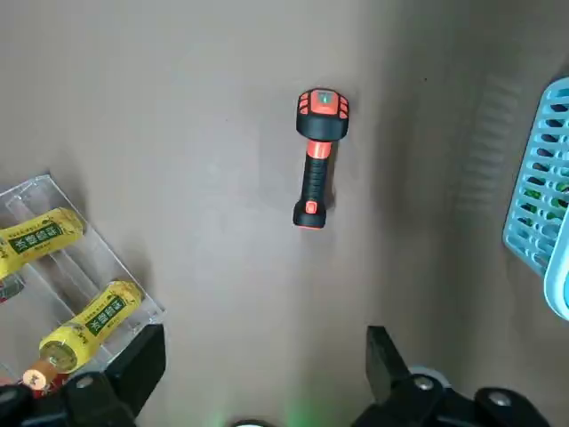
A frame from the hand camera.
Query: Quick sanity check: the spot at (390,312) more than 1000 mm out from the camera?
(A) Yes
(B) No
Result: (B) No
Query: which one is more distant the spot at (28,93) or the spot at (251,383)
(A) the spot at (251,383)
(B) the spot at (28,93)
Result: (A) the spot at (251,383)
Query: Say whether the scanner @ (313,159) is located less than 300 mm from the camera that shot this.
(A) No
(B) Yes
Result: (A) No
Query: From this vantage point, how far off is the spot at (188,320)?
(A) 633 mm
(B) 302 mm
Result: (A) 633 mm
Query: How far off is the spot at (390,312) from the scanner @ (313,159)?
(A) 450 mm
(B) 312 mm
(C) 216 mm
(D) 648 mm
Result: (B) 312 mm
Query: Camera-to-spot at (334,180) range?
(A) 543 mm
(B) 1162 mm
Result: (A) 543 mm
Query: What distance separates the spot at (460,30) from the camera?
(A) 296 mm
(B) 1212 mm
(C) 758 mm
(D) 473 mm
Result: (D) 473 mm
